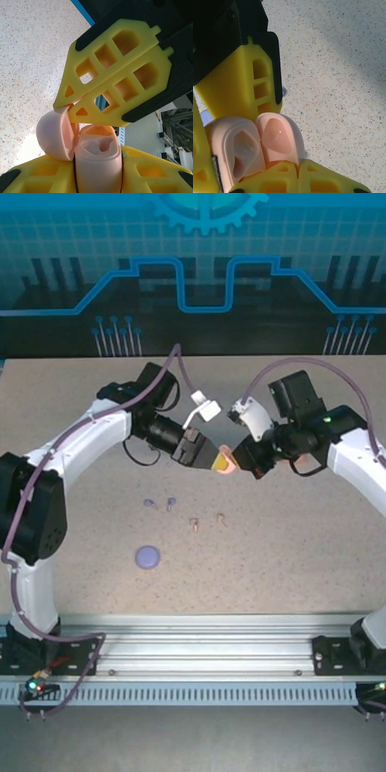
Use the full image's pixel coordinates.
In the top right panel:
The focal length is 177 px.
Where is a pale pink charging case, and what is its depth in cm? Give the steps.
Location: (238, 156)
Endpoints: (228, 117), (243, 176)
Apparent span = sqrt((243 - 228)^2 + (176 - 117)^2) = 61 px
True span: about 2.7 cm
Distance from the camera = focal length * true span / apparent span = 177 * 2.7 / 61 = 7.8 cm
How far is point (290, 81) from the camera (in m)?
0.319
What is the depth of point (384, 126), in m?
0.266
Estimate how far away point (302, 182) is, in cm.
6.7
